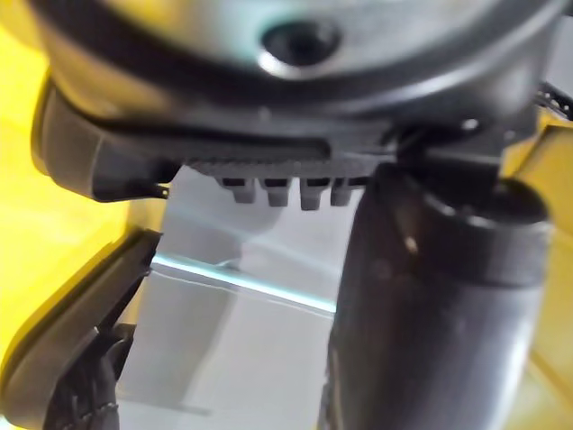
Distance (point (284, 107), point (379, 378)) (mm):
55
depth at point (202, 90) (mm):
47
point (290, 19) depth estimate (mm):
41
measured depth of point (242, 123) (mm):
51
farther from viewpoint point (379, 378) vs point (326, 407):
point (326, 407)
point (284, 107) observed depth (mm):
47
